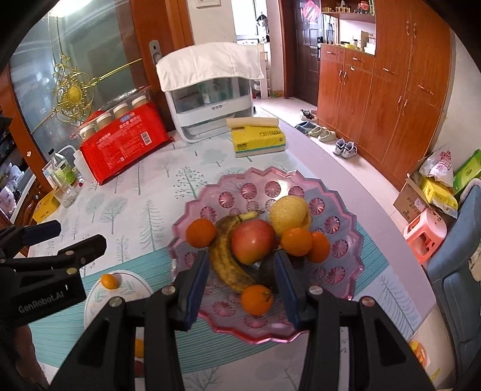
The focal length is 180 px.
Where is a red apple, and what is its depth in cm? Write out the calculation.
Position in the image: (252, 241)
Edge pixels: (234, 255), (271, 226)
Size in pixels = sqrt((271 - 234)^2 + (255 - 226)^2) = 47 px
Physical size: about 6.7 cm
Depth = focal length * physical size / size in pixels = 180 * 6.7 / 47 = 25.7 cm
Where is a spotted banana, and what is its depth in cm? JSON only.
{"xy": [225, 256], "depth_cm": 25.1}
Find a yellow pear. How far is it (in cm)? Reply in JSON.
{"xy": [289, 213], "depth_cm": 24.6}
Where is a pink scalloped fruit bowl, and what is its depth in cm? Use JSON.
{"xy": [346, 250], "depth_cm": 22.7}
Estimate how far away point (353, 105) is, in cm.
135.5
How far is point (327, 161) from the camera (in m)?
0.43
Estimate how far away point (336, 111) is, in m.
1.62
